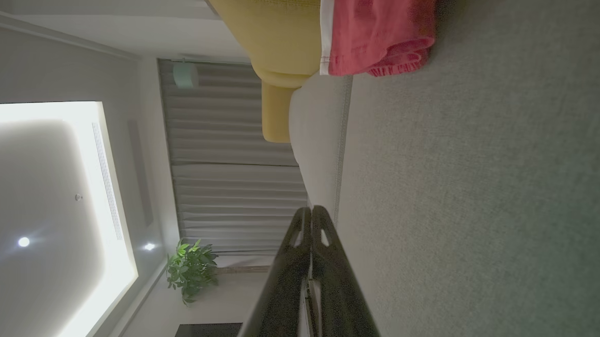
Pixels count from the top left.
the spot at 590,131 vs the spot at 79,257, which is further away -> the spot at 79,257
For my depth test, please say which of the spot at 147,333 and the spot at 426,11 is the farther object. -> the spot at 147,333
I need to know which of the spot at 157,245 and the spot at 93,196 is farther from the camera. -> the spot at 157,245
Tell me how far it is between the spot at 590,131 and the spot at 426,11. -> 0.10 meters
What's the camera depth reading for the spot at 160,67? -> 3.67 meters
